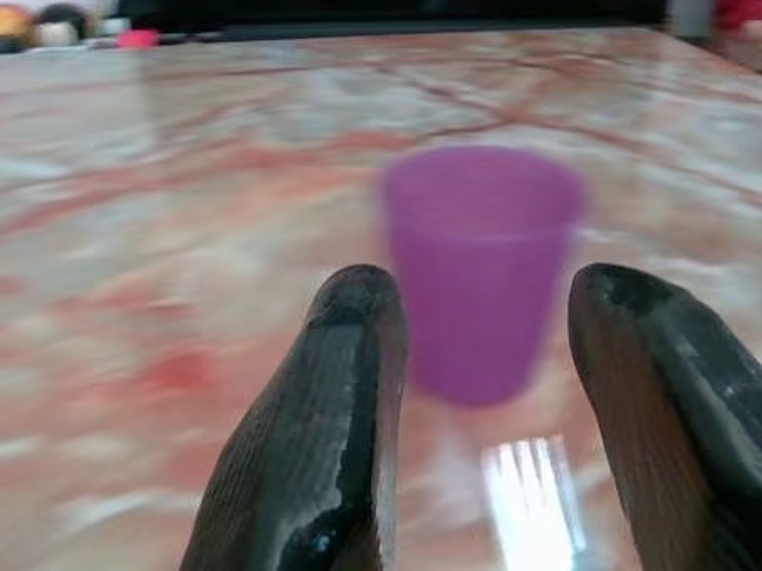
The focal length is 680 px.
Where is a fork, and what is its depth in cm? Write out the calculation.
Position in the image: (537, 513)
Opposite edges: (499, 550), (585, 529)
Size in the image = sqrt((585 - 499)^2 + (550 - 529)^2) = 89 px
Real size: about 2.9 cm
Depth = focal length * real size / size in the image = 680 * 2.9 / 89 = 22.2 cm
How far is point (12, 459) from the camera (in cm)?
23.5
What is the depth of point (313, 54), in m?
0.819
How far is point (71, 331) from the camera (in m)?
0.299
